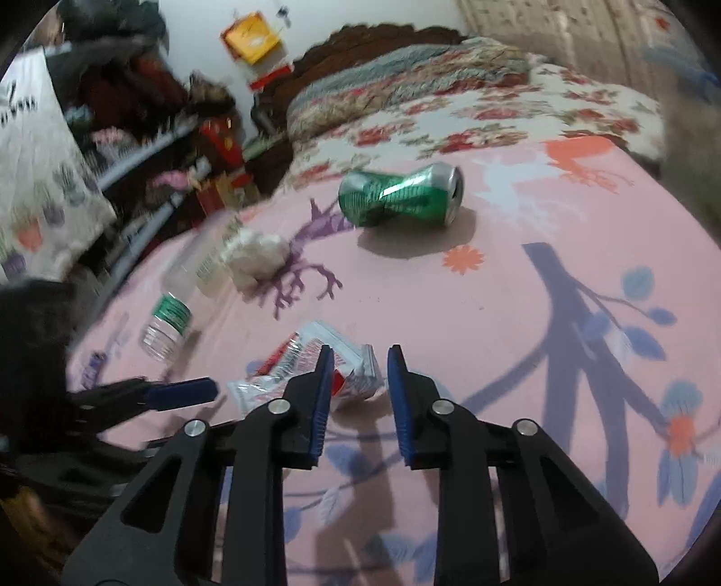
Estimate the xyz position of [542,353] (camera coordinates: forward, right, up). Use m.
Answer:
(0.128, 0.102, -0.036)

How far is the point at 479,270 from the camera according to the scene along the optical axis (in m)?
0.19

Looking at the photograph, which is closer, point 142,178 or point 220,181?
point 142,178

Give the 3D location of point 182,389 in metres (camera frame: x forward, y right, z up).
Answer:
(0.156, -0.124, -0.070)

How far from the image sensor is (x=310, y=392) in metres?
0.09

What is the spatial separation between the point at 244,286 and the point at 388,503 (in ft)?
0.76

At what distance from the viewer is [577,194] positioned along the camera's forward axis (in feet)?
0.68

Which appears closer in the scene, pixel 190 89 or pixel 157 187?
pixel 157 187

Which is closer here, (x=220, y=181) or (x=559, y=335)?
(x=559, y=335)

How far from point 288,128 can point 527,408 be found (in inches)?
63.68

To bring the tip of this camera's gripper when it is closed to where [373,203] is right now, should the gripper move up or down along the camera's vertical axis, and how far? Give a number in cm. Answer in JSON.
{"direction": "up", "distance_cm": 10.5}

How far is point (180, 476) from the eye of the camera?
0.149 feet

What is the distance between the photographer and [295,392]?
0.286 feet

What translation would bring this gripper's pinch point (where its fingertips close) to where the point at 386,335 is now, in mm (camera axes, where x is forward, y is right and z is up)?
(48, 16, 7)

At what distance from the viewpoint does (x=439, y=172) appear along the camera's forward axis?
197 millimetres

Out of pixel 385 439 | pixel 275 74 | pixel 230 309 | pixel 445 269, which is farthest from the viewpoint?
pixel 275 74

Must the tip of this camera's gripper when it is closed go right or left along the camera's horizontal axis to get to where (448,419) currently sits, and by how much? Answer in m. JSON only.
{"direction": "right", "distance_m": 0.025}

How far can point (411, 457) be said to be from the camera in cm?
6.6

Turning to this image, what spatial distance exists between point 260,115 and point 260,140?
0.924ft

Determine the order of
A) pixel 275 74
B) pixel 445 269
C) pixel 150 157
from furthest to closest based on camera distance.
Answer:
pixel 275 74 → pixel 150 157 → pixel 445 269

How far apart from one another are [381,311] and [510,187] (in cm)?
20.1

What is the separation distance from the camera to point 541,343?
0.13m

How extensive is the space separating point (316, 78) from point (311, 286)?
2175 mm

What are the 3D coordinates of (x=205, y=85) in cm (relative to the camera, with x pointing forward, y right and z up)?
(144.5, -118.6, 155.5)

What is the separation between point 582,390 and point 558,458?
0.08 metres

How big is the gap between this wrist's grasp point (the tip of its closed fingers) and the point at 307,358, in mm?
54

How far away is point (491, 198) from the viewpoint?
0.812ft
